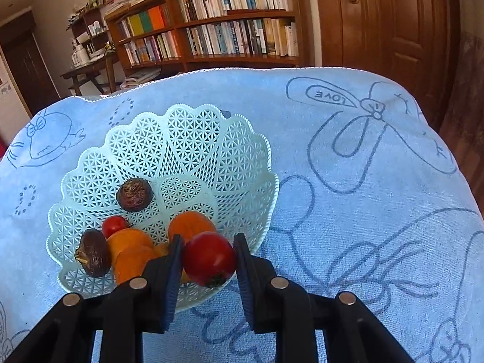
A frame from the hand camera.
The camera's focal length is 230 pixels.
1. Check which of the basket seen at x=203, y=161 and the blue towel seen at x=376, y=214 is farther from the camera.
the basket
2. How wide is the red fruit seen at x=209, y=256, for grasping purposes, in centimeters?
approximately 2.7 cm
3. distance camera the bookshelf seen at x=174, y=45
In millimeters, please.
approximately 1412 mm
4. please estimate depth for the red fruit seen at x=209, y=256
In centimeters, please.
approximately 10.6 cm
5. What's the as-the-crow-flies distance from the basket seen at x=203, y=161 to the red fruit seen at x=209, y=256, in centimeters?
approximately 15.0 cm
